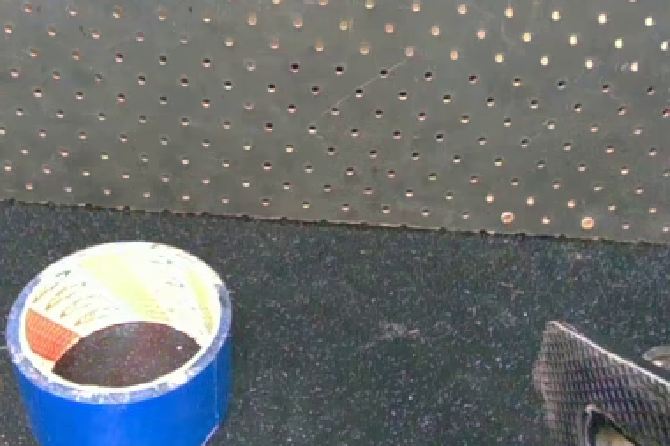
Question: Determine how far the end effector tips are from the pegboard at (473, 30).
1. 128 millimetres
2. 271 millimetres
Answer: 2. 271 millimetres

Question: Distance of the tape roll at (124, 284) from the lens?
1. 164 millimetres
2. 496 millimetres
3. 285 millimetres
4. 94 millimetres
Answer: 3. 285 millimetres

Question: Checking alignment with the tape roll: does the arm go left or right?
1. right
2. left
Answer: 2. left

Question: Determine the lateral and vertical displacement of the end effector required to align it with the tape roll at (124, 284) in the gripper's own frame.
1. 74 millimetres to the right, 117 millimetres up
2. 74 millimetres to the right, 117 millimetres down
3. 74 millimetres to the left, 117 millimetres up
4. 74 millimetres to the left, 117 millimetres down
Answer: 4. 74 millimetres to the left, 117 millimetres down

